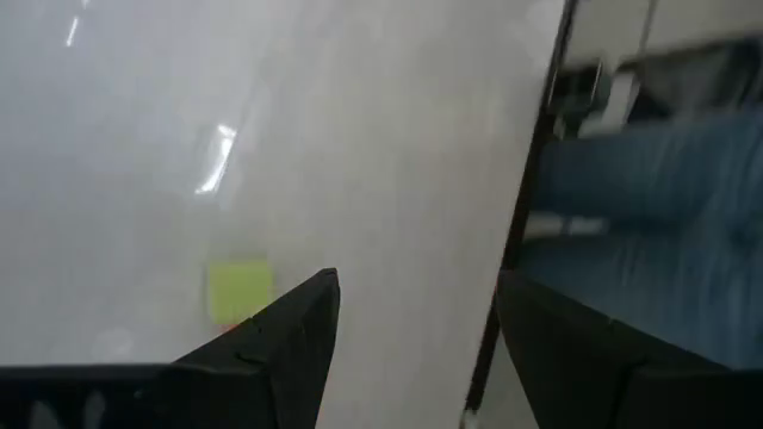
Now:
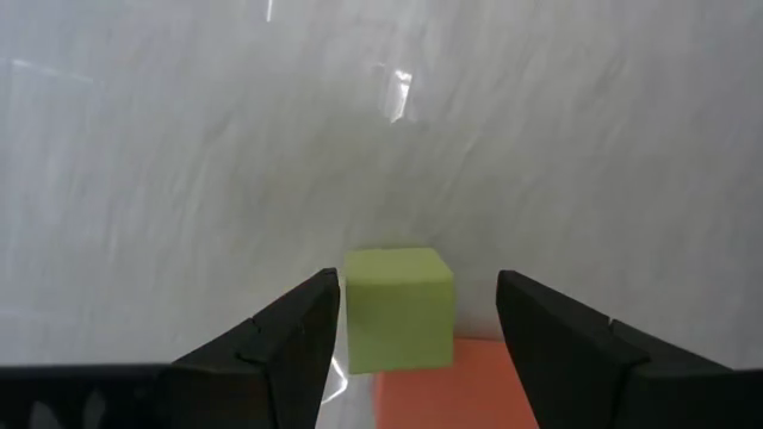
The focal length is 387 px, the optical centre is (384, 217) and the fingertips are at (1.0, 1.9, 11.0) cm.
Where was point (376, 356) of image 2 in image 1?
[228, 311]
